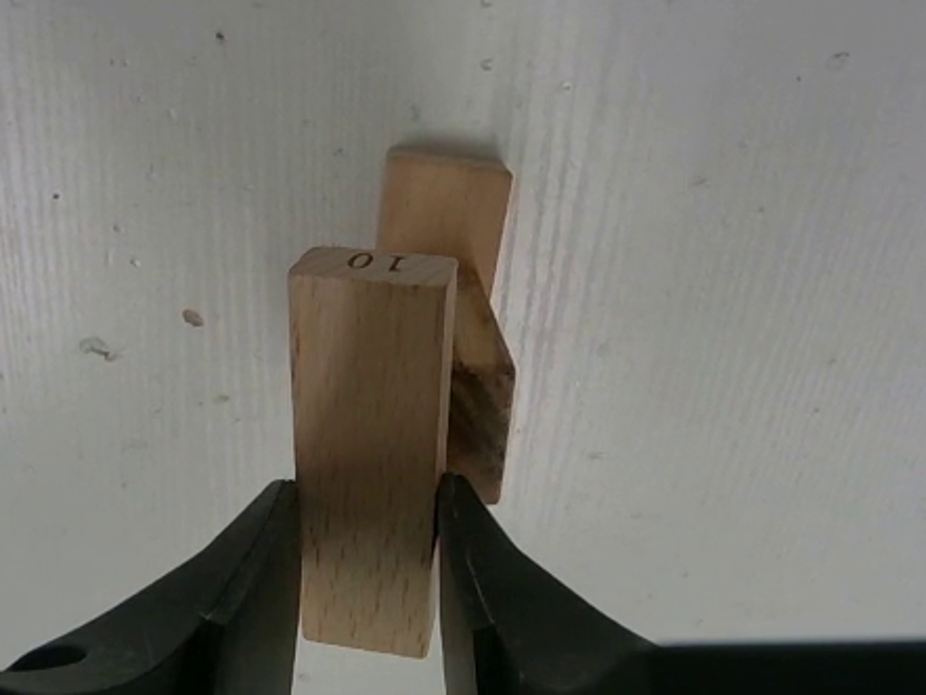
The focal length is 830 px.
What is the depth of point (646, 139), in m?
0.204
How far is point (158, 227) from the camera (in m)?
0.210
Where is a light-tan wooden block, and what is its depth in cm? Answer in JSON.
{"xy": [482, 363], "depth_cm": 17.8}
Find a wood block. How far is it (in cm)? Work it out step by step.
Location: (369, 312)
Edge pixels: (295, 448), (444, 455)
Apparent size = √((444 − 295)² + (455 − 448)²) = 149 px
True size ≈ 2.5 cm
Distance = focal length × true size / apparent size = 830 × 2.5 / 149 = 13.9 cm
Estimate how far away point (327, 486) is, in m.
0.142
